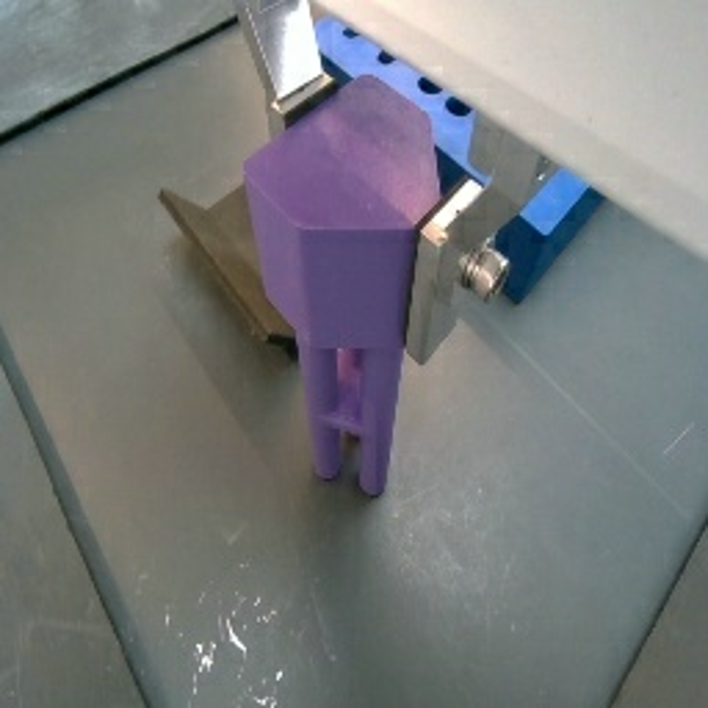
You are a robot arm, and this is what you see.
> What distance separates the point at (87, 383) from the camera?
26.3 cm
> What is the depth value of the point at (418, 637)?
20.7 cm
> How far off is the point at (87, 383) from the point at (418, 637)?
22.1 cm
> How far into the scene is the point at (89, 421), counting from the camera?
25.2 cm
> Which is farther away in this picture, the point at (324, 92) or the point at (582, 548)?
The point at (582, 548)
> Quick one: the point at (344, 366) nearer the lens than the point at (247, 413)? Write 1 for yes and 0 for no.
1
> Determine the distance from the point at (582, 548) to the point at (89, 421).
28.0 cm
